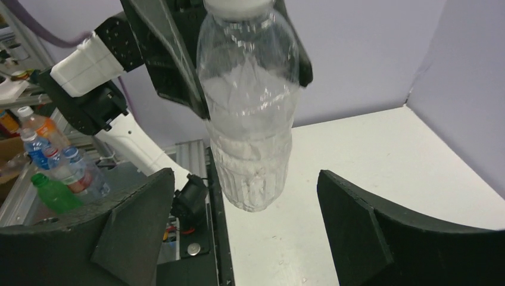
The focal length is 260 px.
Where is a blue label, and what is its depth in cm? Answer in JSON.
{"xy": [37, 156], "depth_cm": 66.3}
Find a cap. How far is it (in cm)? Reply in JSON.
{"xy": [25, 111], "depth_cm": 72.8}
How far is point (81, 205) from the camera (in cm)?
70.9
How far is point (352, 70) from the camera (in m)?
0.80
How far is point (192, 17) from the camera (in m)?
0.18
